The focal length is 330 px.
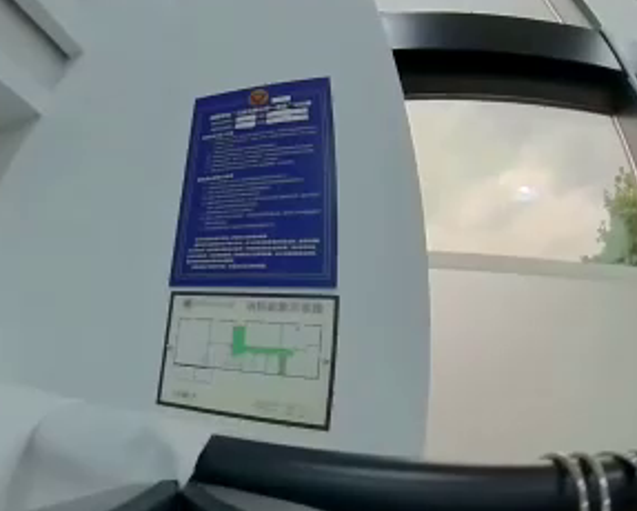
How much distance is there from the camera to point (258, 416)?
0.481 m

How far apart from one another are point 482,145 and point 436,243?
38.1cm

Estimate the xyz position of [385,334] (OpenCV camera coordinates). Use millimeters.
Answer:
(104, 116, 523)

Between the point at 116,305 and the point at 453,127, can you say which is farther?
the point at 453,127

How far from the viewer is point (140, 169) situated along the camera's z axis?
0.673 m

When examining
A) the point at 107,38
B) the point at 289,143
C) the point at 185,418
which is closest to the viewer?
the point at 185,418

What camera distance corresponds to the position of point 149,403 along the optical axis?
0.490 metres

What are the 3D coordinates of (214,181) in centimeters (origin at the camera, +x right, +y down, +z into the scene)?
(-19.4, -15.0, 63.7)

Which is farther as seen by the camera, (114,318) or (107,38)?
(107,38)

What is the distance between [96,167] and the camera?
2.292ft

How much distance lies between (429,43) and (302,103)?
65.0 cm

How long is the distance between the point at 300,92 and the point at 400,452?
0.677 m

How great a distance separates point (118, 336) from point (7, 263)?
464 millimetres

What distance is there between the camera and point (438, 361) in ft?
2.676

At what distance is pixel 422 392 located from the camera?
0.492 metres

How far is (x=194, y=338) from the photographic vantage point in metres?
0.529

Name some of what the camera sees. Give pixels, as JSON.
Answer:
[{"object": "rail", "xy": [420, 481]}]

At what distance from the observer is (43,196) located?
27.31 inches
